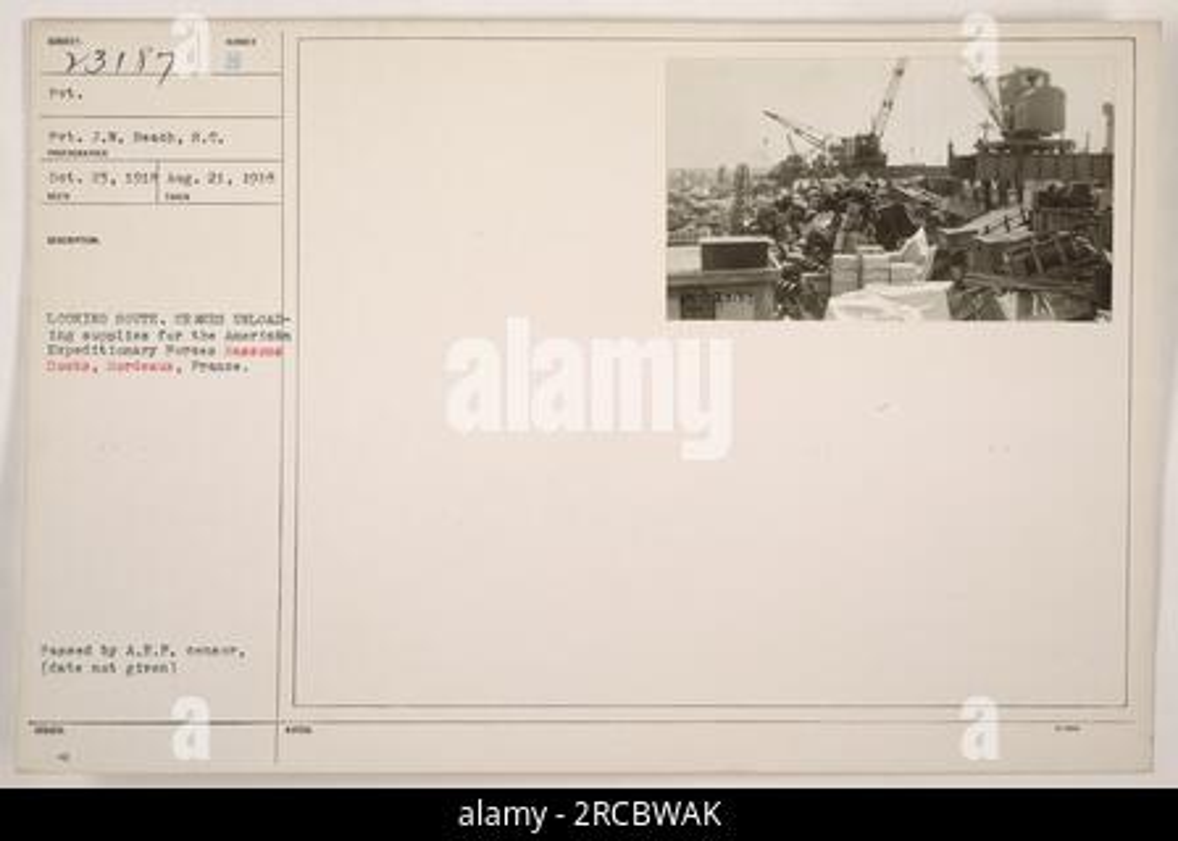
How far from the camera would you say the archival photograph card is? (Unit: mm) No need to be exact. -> 435
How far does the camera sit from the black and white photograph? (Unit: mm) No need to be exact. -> 435
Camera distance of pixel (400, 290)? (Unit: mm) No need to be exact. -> 433
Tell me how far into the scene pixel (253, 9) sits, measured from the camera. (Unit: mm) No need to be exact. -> 436
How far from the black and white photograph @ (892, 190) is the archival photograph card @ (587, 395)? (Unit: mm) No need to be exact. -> 91
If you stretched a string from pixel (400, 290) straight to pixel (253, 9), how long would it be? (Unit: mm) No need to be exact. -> 80
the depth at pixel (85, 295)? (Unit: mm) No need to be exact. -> 433
